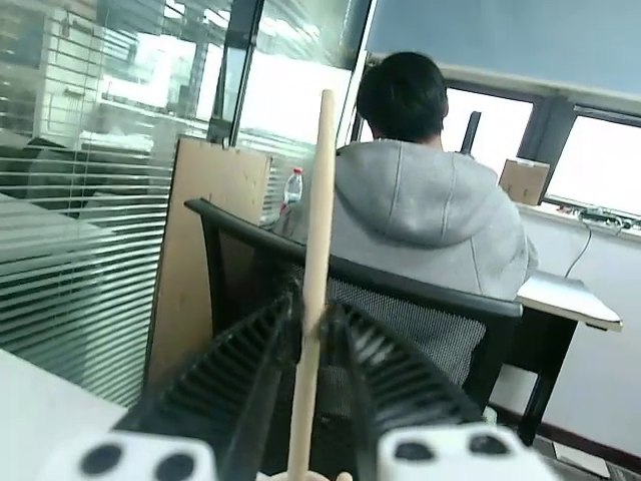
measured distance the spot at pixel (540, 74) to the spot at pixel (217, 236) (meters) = 1.54
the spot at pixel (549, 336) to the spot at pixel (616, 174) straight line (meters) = 0.74
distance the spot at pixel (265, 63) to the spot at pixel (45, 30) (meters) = 0.63
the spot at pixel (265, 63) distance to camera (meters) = 1.28
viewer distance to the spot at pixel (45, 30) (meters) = 0.76
